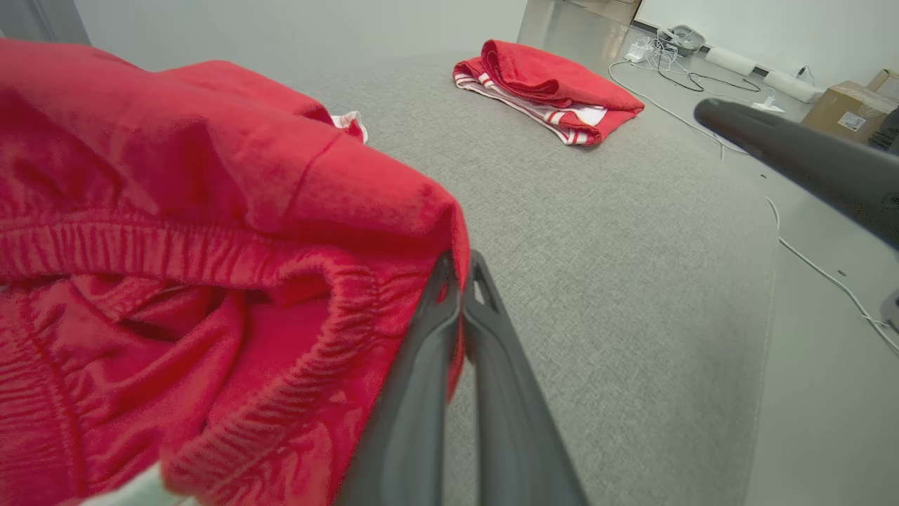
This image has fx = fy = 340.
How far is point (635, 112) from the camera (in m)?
0.438
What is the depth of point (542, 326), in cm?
17.3
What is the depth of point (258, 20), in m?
0.529
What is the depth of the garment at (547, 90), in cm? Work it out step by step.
True span ≈ 16.7 cm
Edges: (480, 55), (616, 127)
Span in pixels = √((616 - 480)² + (127 - 55)²) = 154 px
Distance = focal length × true span / span in pixels = 340 × 16.7 / 154 = 36.9 cm
